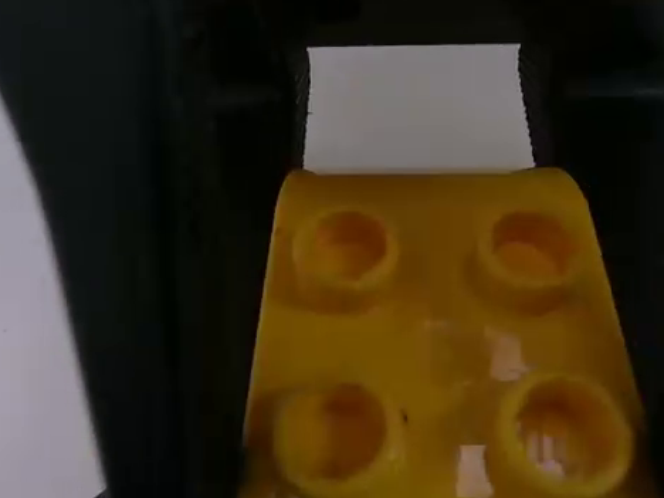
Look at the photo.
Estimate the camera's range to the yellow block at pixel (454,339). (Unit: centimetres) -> 4.8
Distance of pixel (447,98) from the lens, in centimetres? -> 16.6
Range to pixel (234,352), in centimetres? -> 4.8
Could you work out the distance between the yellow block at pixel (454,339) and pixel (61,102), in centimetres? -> 3.5
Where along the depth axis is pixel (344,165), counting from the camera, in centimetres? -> 15.3
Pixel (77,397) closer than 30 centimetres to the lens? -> Yes
